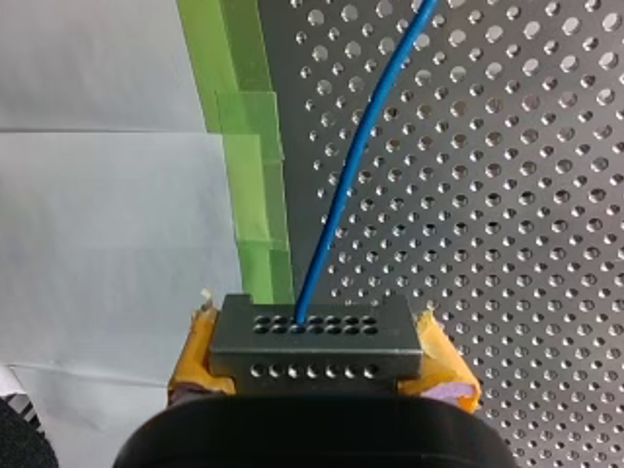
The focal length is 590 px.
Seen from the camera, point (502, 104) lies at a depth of 35 centimeters.
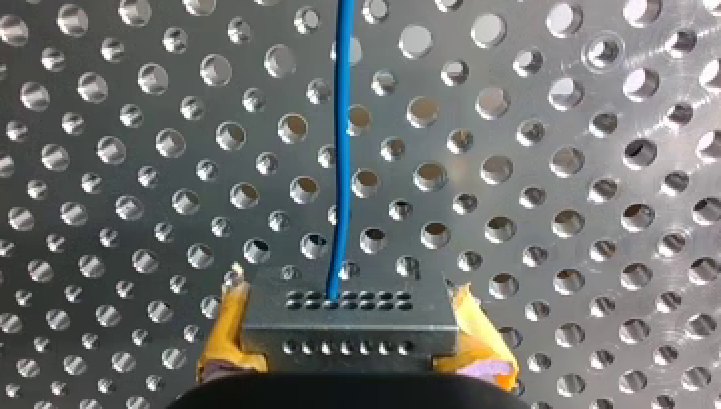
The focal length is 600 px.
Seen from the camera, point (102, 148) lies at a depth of 19 centimeters.
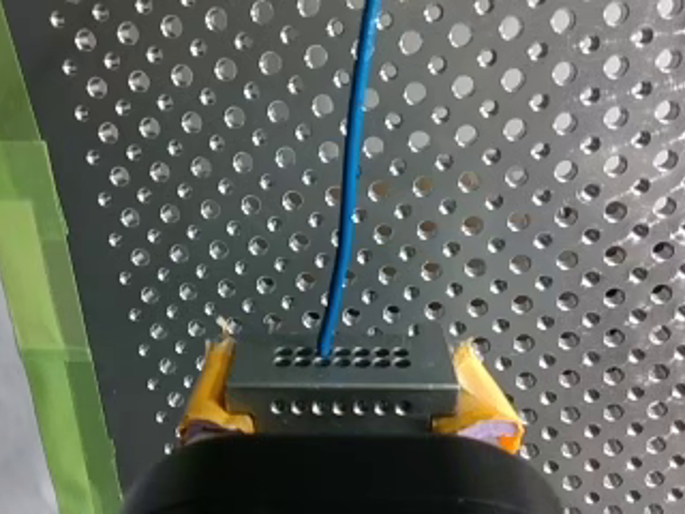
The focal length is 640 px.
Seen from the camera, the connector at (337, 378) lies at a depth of 11 centimeters.
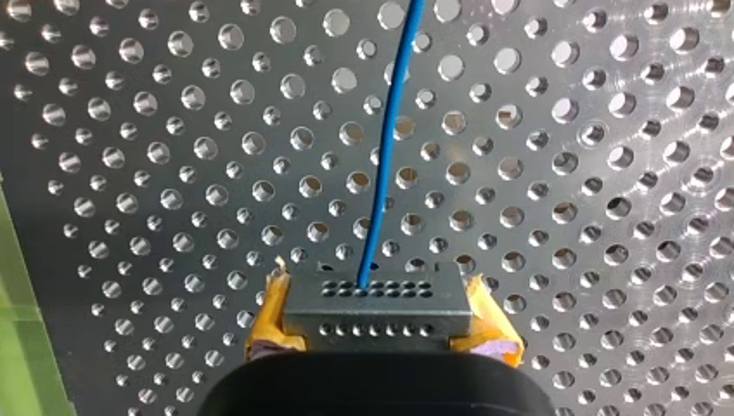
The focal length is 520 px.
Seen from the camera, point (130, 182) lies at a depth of 22 centimeters.
